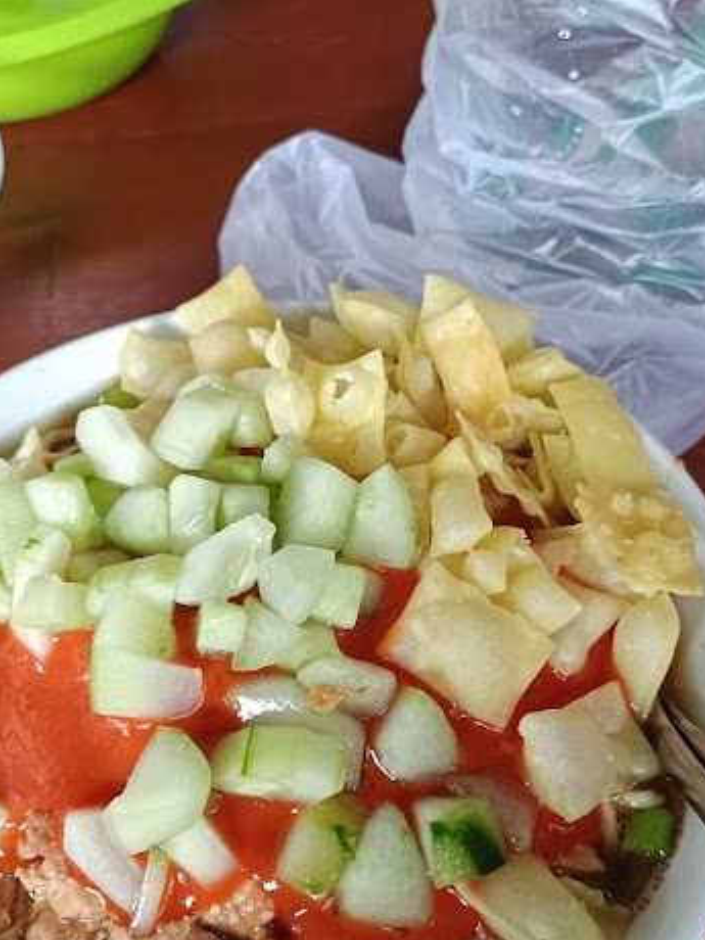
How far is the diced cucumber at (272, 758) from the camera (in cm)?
24.3
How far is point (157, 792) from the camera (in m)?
0.24
